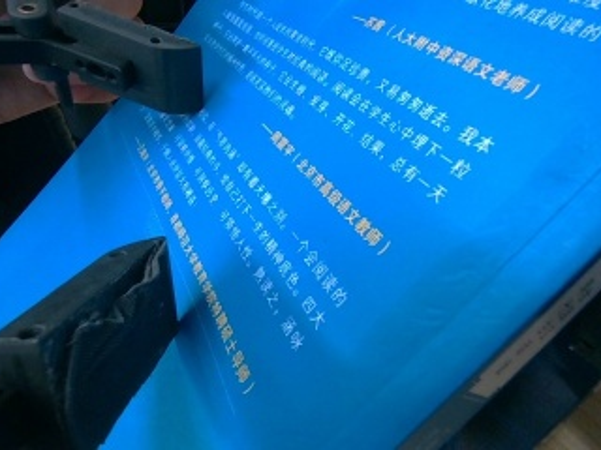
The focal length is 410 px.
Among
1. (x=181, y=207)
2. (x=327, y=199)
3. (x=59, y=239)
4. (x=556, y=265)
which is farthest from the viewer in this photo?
(x=59, y=239)

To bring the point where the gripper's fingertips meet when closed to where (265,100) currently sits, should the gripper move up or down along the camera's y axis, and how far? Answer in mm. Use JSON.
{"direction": "up", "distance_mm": 37}

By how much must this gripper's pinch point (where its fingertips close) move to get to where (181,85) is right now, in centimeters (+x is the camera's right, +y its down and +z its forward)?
(-5.4, -4.8, 1.4)

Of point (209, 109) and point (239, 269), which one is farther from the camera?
point (209, 109)

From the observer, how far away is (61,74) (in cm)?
13.4

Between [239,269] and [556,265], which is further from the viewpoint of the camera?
[239,269]

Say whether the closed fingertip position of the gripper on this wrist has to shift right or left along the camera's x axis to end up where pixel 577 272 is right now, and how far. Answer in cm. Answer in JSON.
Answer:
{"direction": "right", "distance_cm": 1.7}

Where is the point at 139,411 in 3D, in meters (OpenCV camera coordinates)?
(-0.033, 0.038, 0.087)

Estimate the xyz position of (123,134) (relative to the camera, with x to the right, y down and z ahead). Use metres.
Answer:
(-0.071, -0.037, 0.170)

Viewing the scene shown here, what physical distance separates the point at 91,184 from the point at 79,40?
2.45 inches

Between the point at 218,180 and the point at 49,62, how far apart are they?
2.69 inches

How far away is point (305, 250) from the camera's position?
0.075 meters

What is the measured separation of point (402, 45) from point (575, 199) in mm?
52

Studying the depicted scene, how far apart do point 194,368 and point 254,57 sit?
0.084 meters

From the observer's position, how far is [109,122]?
183 millimetres

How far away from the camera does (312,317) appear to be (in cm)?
6.7

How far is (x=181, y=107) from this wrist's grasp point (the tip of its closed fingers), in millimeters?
73

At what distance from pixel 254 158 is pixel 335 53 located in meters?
0.030

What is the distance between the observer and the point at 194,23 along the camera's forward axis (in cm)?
17.2

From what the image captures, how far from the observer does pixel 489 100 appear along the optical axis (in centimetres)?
7.2

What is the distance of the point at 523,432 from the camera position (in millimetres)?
103

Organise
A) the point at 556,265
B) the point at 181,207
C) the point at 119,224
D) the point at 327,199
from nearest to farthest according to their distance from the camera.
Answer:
the point at 556,265 < the point at 327,199 < the point at 181,207 < the point at 119,224

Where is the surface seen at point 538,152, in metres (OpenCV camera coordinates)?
(0.039, -0.012, 0.063)

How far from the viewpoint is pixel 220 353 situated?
0.078 meters

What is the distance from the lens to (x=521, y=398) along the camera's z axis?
0.347 feet

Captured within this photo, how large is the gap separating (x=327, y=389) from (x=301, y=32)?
0.086 meters

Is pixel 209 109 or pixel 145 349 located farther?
pixel 209 109
